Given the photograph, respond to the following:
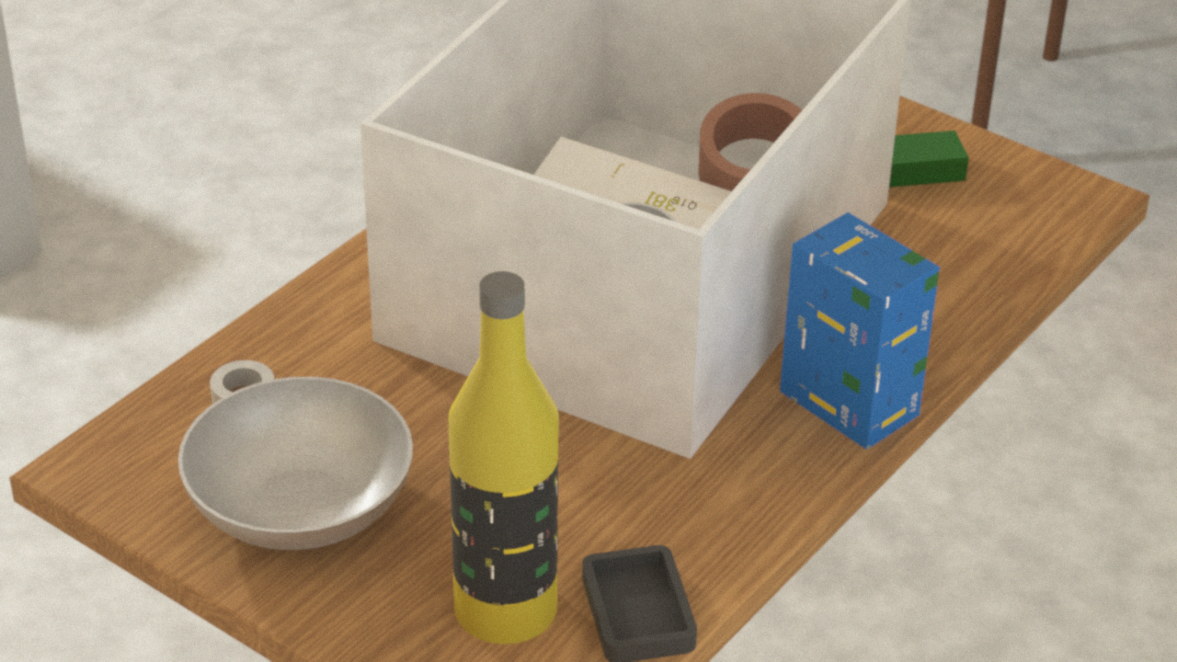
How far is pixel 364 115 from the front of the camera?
387.9 cm

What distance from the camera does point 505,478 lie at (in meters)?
1.581

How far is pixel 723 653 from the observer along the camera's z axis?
293.6 centimetres

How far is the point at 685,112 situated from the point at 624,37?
9.1 centimetres

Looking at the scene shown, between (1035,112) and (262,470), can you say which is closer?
(262,470)

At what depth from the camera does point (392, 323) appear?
6.325 feet

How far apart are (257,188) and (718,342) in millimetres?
2013

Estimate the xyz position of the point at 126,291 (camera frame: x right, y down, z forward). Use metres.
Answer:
(-0.699, -0.059, 3.497)

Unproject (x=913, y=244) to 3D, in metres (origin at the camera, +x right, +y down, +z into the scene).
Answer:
(0.291, -0.078, 2.070)

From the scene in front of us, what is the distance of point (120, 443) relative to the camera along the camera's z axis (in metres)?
1.847

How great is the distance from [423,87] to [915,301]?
433 mm

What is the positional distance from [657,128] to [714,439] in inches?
17.16

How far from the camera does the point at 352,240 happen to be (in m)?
2.062

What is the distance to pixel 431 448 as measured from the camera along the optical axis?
72.75 inches

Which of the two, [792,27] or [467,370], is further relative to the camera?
[792,27]

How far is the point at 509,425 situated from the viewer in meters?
1.561

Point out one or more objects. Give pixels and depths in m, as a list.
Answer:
- box [858,329]: 1.796 m
- bowl [296,462]: 1.825 m

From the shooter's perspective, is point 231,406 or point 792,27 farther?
point 792,27
